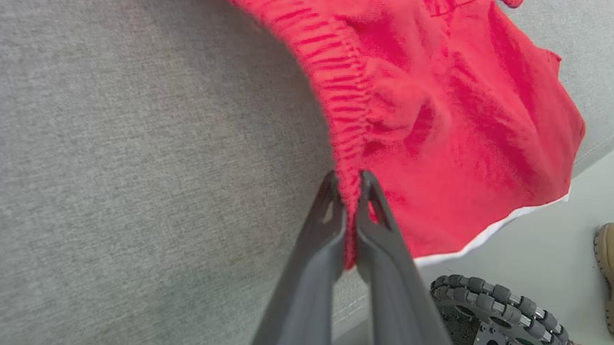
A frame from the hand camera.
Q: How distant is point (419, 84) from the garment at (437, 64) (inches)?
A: roughly 1.3 inches
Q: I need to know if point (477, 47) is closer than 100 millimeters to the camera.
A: No.
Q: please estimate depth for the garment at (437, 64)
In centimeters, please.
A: Depth: 19.5 centimeters.
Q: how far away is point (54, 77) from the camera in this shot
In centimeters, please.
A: It's roughly 12.6 centimeters from the lens.
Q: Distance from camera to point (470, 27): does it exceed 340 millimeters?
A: No.
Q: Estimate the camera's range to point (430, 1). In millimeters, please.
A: Its depth is about 200 millimeters.
